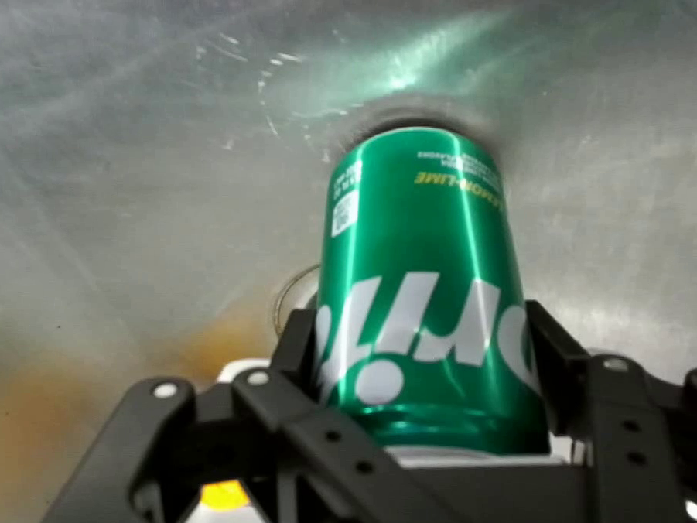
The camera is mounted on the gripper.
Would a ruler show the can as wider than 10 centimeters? No
